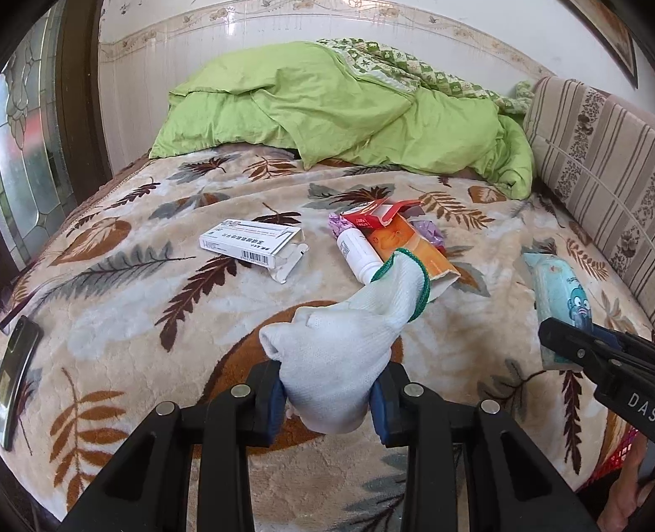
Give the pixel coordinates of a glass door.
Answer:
(24, 142)

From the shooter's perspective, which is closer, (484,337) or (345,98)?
(484,337)

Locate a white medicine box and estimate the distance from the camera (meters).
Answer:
(249,242), 0.246 meters

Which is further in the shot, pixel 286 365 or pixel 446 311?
pixel 446 311

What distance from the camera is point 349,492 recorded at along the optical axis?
0.335ft

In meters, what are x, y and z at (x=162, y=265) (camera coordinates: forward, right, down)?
(0.243, -0.182, -0.002)

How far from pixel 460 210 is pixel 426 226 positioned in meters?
0.19

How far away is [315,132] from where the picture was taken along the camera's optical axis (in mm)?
496

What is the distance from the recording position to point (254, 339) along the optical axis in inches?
7.27

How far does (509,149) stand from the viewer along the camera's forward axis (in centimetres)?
57.0

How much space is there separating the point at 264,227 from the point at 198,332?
0.433ft

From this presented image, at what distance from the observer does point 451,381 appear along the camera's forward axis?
16.3cm

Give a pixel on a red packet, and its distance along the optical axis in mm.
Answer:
[371,215], 285 mm

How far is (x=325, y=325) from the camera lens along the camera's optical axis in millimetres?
94

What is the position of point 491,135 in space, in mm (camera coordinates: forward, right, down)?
(539, 451, -366)

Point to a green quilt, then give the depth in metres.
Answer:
(329,108), 0.484 metres

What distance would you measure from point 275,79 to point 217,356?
0.57 m

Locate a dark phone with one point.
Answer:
(15, 373)

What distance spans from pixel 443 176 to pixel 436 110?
0.640 feet

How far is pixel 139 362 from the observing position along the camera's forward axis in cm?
15.0

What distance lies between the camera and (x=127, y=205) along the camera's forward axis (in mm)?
369

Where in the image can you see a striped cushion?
[601,154]

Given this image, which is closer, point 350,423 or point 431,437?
point 431,437
